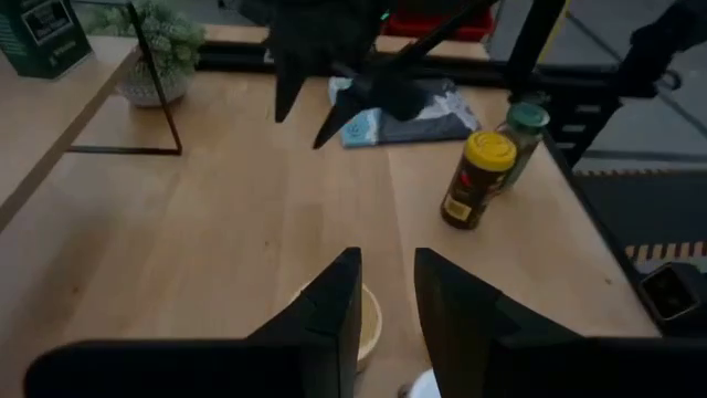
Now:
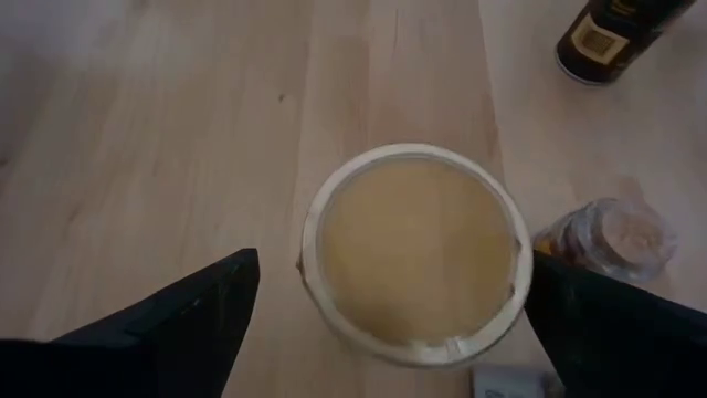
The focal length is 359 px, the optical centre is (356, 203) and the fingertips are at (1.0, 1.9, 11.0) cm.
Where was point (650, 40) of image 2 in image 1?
[482, 208]
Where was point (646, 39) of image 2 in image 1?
[480, 208]
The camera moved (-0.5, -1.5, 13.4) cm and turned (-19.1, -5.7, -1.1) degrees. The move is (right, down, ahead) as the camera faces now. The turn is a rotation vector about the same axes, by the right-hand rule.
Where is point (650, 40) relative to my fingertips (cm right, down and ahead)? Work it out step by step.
Same point in image 1: (482, 208)
Lens distortion: small
Corrected for the turn = (482, 208) rotated by (19.1, 5.7, 1.1) degrees = (533, 85)
Shift in x = 533 − 650 = -117 px
Pixels from centre = 533 − 356 = 177 px
Depth = (focal length × move right − pixels from centre × move ahead) / shift = (359 × (-0.5) − 177 × 13.4) / (-117) = (-179.5 − 2371.8) / (-117) = -2551.3 / (-117) = 21.8 cm
Right of the camera ≈ 18.1 cm
Down from the camera ≈ -10.0 cm
From the fingertips = (right, down, depth) − fingertips = (18.1, -10.0, 21.8) − (1.0, 1.9, 11.0) = (17.1, -11.9, 10.8) cm
Between the fingers? no
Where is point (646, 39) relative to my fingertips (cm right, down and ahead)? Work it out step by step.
Same point in image 1: (480, 208)
Lens distortion: small
Corrected for the turn = (480, 208) rotated by (19.1, 5.7, 1.1) degrees = (531, 85)
Shift in x = 531 − 646 = -115 px
Pixels from centre = 531 − 356 = 175 px
Depth = (focal length × move right − pixels from centre × move ahead) / shift = (359 × (-0.5) − 175 × 13.4) / (-115) = (-179.5 − 2345) / (-115) = -2524.5 / (-115) = 22.0 cm
Right of the camera ≈ 18.1 cm
Down from the camera ≈ -10.1 cm
From the fingertips = (right, down, depth) − fingertips = (18.1, -10.1, 22.0) − (1.0, 1.9, 11.0) = (17.1, -12.0, 11.0) cm
Between the fingers? no
